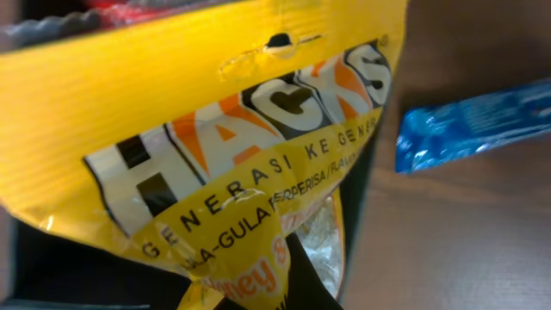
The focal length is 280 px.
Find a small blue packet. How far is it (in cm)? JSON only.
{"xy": [480, 123], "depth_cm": 21.2}
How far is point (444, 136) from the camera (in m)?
0.212
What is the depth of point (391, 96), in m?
0.239
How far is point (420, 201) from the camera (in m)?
0.259
